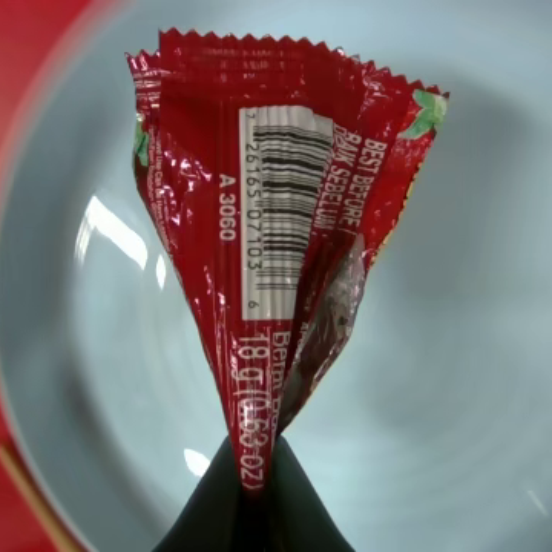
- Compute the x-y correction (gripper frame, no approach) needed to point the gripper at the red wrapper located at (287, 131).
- You'd move 5 millimeters right and 60 millimeters up.
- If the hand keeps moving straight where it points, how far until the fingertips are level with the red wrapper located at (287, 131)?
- It's 5 millimeters.
